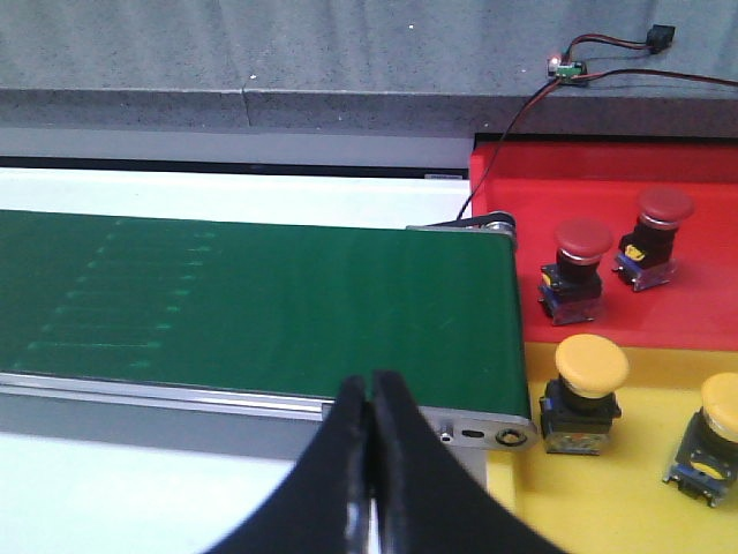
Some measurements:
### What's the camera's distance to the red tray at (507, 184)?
0.572 meters.

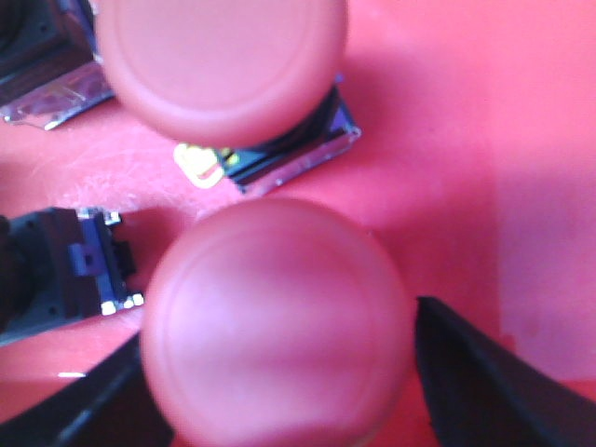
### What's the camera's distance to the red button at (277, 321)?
0.062 meters.

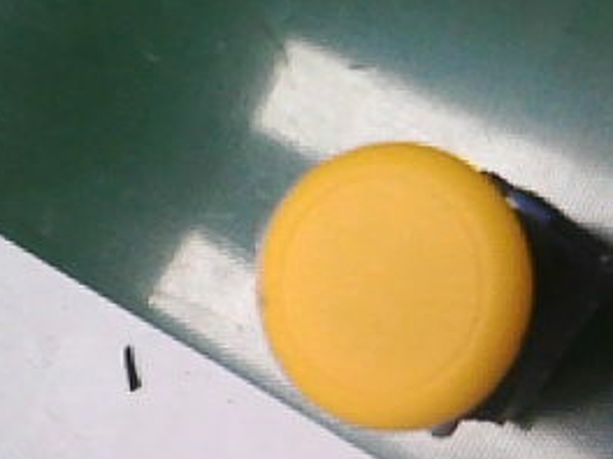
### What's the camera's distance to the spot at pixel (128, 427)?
0.329 meters.

